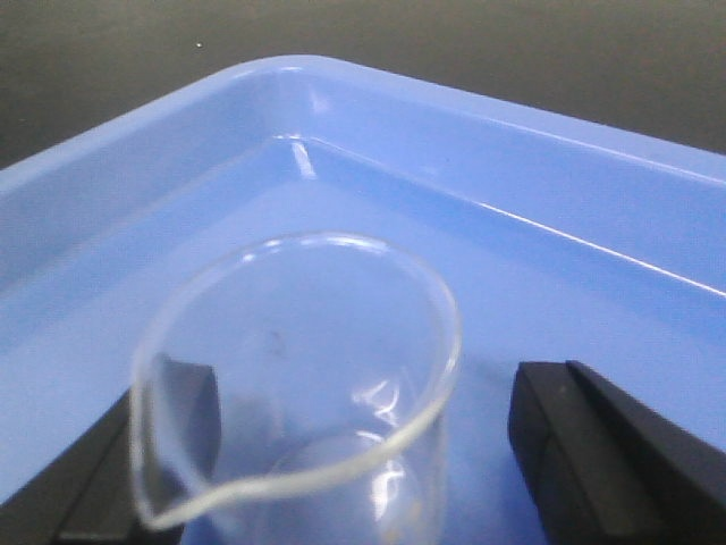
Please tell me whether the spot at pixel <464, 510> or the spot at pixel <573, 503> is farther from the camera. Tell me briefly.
I'd go with the spot at pixel <464, 510>.
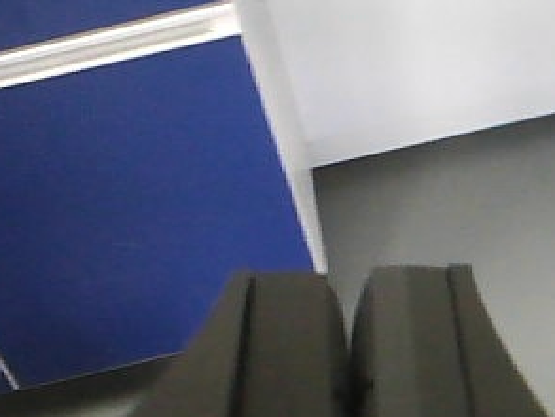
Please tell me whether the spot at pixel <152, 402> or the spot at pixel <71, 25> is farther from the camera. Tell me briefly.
I'd go with the spot at pixel <71, 25>.
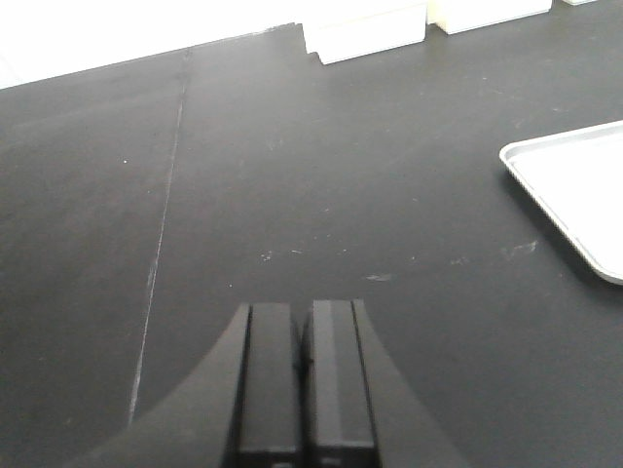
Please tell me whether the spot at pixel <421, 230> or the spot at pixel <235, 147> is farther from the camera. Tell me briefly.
I'd go with the spot at pixel <235, 147>.
